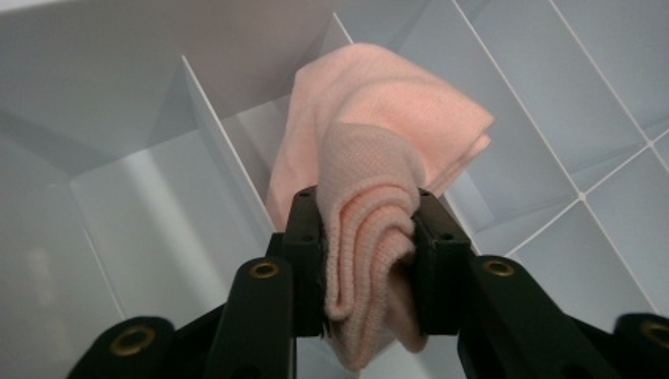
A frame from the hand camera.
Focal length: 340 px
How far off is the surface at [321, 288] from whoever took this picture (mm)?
74 mm

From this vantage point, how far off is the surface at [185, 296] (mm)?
135 mm

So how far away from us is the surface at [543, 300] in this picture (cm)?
5.7 cm

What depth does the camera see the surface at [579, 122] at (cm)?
18.2 cm

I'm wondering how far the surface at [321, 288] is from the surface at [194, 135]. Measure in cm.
10.8 cm

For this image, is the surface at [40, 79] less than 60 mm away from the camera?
no

